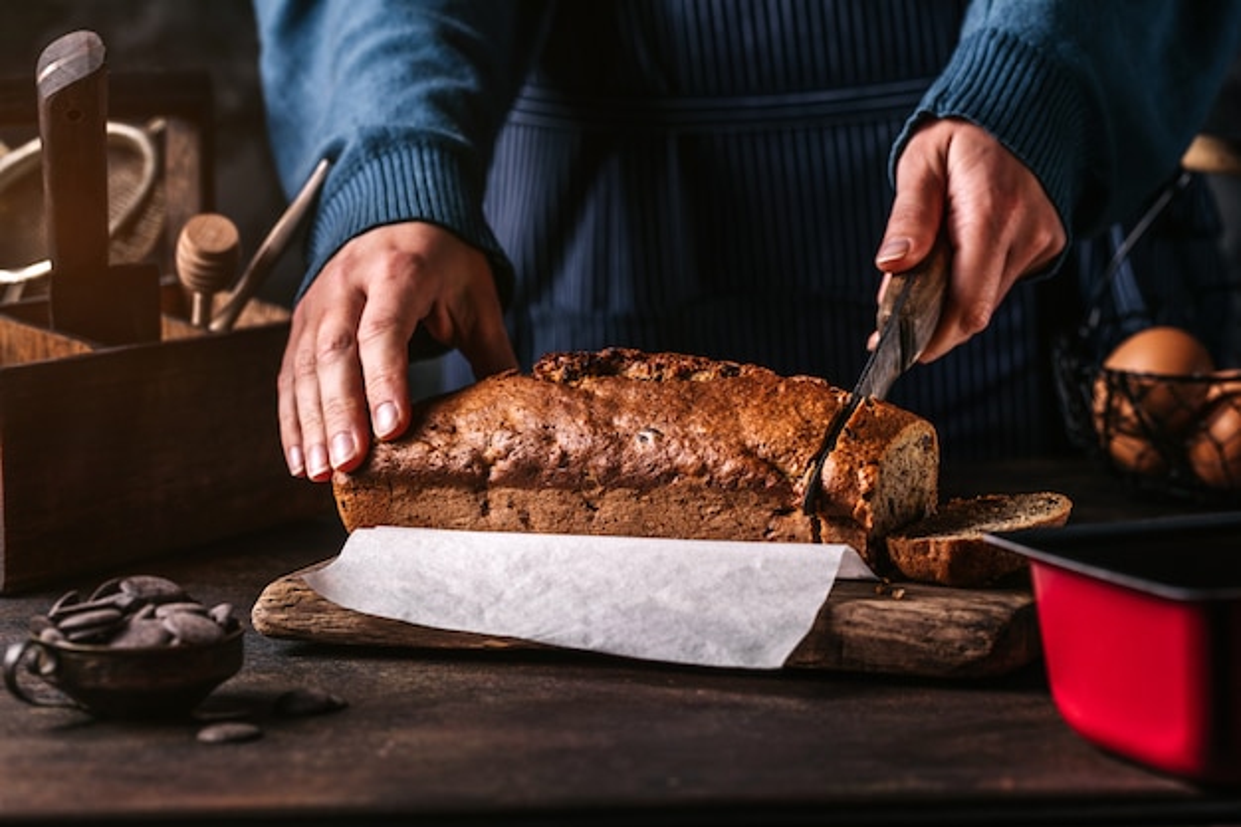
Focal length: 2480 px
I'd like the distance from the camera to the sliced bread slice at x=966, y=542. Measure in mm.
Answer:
Close to 941 millimeters.
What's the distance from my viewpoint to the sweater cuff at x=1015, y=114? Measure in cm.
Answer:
Maybe 108.1 centimeters.
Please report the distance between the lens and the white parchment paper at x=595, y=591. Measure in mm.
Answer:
About 936 millimeters from the camera.
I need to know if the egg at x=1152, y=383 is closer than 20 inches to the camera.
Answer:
No.
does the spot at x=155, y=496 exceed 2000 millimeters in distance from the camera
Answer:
No.
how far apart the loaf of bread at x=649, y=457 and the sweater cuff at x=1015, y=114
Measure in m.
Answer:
About 0.236 meters.
